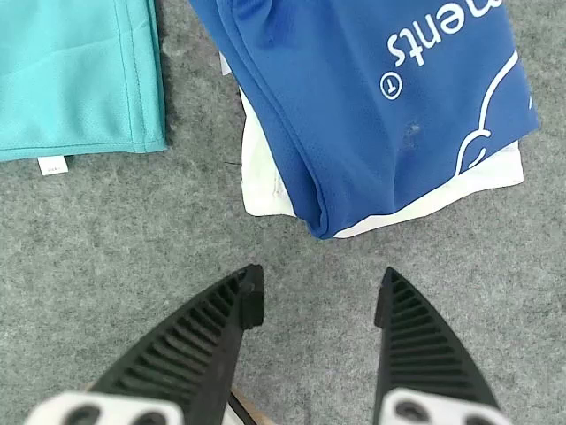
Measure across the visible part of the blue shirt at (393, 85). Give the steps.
True size ≈ 13.9 cm
Opposite edges: (244, 125), (517, 53)
Apparent size = √((517 − 244)² + (125 − 53)²) = 282 px
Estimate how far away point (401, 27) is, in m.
0.18
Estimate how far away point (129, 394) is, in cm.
7.8
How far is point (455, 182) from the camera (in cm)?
21.1
